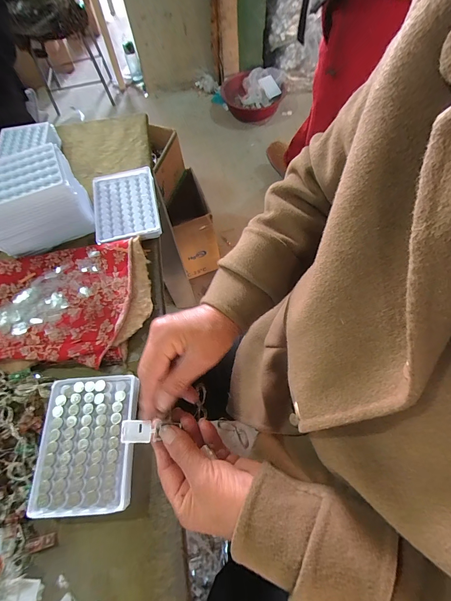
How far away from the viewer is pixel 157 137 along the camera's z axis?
96.1 cm

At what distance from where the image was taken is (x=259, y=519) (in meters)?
0.215

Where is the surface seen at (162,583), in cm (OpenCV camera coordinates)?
(-5.7, 25.7, 26.5)

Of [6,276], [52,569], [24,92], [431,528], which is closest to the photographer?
[431,528]

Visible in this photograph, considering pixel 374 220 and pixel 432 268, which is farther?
pixel 374 220

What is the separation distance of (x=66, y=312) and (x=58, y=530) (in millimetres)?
233

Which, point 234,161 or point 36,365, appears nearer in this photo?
point 36,365

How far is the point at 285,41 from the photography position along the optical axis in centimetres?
158.7

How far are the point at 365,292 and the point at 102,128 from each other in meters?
0.594

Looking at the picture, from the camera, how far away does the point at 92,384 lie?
32.4cm

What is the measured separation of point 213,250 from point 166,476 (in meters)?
0.928

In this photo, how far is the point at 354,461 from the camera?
20.5 centimetres

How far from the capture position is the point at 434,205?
0.116 m

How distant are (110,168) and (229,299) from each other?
0.383 metres

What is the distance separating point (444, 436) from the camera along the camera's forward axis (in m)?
0.158

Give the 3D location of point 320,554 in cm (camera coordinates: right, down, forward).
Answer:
(6.4, 17.1, 19.7)

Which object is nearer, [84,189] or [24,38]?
[84,189]

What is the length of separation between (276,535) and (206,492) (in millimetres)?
60

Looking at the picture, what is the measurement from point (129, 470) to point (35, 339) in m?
0.195

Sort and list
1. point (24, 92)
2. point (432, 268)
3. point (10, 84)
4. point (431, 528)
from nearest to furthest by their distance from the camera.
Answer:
point (432, 268) → point (431, 528) → point (10, 84) → point (24, 92)

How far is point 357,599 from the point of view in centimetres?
18.6

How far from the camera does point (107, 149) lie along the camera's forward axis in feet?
1.758

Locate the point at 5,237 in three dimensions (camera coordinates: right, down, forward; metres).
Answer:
(-0.294, -0.084, 0.389)
